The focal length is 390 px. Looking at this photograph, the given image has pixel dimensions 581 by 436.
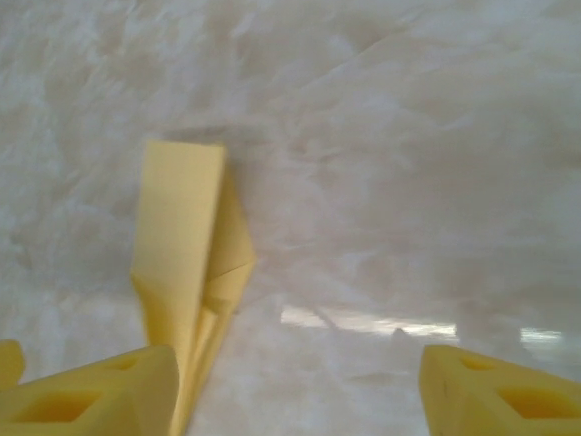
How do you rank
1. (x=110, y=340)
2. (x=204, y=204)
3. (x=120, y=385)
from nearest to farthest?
(x=120, y=385) → (x=204, y=204) → (x=110, y=340)

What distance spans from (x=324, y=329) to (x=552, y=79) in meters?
0.18

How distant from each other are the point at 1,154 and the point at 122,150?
0.17 metres

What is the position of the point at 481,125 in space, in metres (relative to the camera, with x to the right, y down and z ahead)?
(0.104, -0.050, 0.210)

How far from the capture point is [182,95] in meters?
0.30

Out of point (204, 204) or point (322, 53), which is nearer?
point (204, 204)

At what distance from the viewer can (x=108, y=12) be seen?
37.3 cm

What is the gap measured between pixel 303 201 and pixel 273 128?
2.28 inches

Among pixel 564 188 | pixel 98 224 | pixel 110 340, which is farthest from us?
pixel 98 224

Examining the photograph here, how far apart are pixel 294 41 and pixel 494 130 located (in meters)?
0.15

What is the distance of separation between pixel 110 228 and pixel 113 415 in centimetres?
26.2

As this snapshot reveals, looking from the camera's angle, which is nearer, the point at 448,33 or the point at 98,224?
the point at 448,33

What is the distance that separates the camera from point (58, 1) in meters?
0.41

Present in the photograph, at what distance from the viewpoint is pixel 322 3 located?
273 millimetres

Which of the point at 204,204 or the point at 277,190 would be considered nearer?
the point at 204,204

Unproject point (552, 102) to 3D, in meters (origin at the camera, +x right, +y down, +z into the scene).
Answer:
(0.136, -0.060, 0.199)

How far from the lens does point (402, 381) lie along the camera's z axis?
19.6 centimetres

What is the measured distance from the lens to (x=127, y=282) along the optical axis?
28.3cm

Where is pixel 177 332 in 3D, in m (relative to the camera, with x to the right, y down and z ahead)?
(-0.067, 0.068, 0.233)

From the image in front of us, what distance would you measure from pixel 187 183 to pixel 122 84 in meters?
0.16

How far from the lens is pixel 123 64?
0.34m

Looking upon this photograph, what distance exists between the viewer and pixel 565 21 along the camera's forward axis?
20.6 centimetres

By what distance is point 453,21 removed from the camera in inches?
9.09
